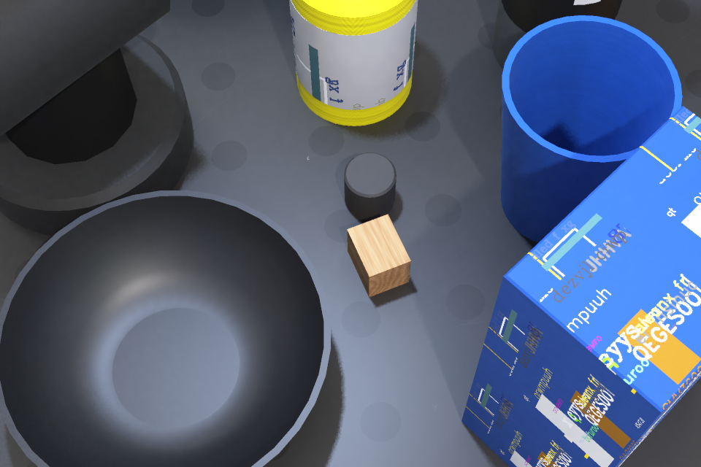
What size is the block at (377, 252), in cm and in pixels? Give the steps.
Physical span ≈ 3.3 cm
Edge pixels: (364, 223), (393, 286)
Apparent span = √((393 − 364)² + (286 − 223)²) = 69 px
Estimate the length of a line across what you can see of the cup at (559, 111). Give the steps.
Physical span ≈ 8.3 cm
Edge pixels: (502, 166), (642, 33)
Apparent span = √((642 − 502)² + (166 − 33)²) = 193 px
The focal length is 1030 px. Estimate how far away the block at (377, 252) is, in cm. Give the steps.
Depth = focal length × physical span ÷ apparent span = 1030 × 3.3 ÷ 69 = 49.3 cm
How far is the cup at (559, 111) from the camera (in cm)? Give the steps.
Depth = focal length × physical span ÷ apparent span = 1030 × 8.3 ÷ 193 = 44.3 cm
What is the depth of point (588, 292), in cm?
32.0
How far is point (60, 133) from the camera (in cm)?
46.3
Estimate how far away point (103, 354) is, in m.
0.473
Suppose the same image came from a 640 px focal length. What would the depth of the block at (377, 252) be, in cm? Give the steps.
Depth = focal length × physical span ÷ apparent span = 640 × 3.3 ÷ 69 = 30.6 cm
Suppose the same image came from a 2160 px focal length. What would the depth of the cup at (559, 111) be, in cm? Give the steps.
Depth = focal length × physical span ÷ apparent span = 2160 × 8.3 ÷ 193 = 92.9 cm
